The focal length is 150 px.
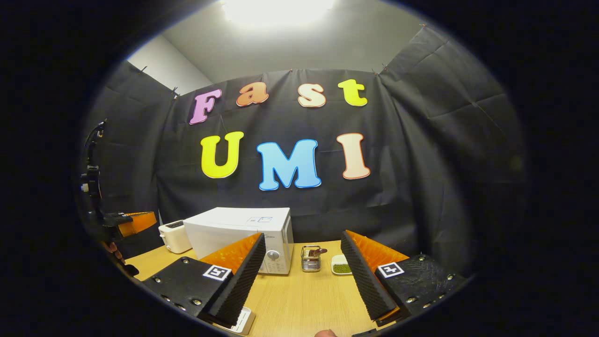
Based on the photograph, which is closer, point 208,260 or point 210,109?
point 208,260

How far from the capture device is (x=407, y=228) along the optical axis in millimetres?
686

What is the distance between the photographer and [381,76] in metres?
0.836

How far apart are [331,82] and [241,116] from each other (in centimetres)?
69.4

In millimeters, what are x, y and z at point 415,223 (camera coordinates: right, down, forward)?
(704, 364, 672)

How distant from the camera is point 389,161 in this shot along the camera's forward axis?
793 mm

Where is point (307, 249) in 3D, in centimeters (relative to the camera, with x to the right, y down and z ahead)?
(2.8, 36.3, 54.3)

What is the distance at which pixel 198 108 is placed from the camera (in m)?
0.845

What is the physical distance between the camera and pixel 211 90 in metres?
0.866

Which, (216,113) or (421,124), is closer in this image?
(421,124)

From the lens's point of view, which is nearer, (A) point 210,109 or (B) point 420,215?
(B) point 420,215

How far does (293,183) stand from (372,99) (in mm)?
848

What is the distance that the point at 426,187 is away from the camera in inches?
24.02

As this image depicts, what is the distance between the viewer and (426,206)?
595mm

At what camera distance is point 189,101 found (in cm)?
85.2

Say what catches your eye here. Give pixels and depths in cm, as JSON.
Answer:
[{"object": "microwave", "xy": [239, 225], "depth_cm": 46.2}]

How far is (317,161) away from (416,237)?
845mm

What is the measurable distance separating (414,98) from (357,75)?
51.7 cm
